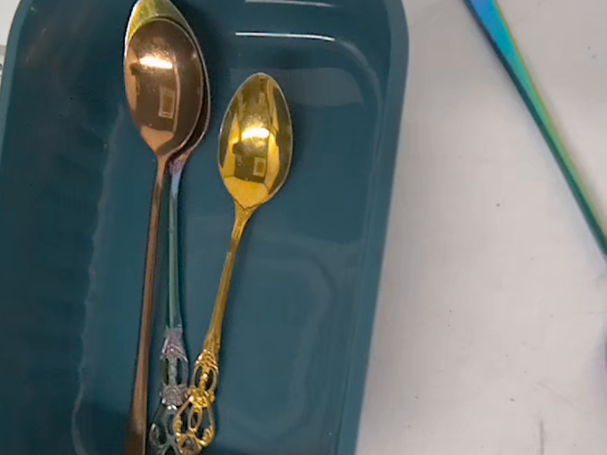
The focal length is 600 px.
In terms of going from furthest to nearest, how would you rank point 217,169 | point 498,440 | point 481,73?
point 217,169 > point 481,73 > point 498,440

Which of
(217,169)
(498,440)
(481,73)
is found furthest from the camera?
(217,169)

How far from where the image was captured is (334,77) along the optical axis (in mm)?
281

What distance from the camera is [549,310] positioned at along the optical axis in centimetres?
24.5

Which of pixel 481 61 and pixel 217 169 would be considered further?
pixel 217 169

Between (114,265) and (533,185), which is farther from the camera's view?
(114,265)

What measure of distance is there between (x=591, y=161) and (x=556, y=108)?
2.5 centimetres

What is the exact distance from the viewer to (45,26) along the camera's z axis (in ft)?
0.853

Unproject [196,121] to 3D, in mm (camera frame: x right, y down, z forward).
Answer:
(-50, -45, 283)

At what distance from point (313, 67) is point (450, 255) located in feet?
0.333

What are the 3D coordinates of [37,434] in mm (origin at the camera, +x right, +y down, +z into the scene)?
(-123, 90, 267)

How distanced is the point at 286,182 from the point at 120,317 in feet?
0.338

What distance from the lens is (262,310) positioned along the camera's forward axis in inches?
10.86

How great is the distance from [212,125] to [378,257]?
12.6 cm

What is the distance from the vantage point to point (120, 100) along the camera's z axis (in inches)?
11.84

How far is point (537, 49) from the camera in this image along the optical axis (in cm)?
26.0

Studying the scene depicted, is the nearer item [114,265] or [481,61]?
[481,61]

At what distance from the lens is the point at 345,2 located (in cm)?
25.3

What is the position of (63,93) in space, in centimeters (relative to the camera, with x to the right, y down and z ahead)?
(-10.8, -5.5, 27.3)

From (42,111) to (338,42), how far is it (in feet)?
0.438

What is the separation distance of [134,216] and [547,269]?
19.3 cm

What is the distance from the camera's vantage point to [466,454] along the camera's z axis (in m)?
0.246

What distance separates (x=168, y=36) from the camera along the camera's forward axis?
27.0 cm
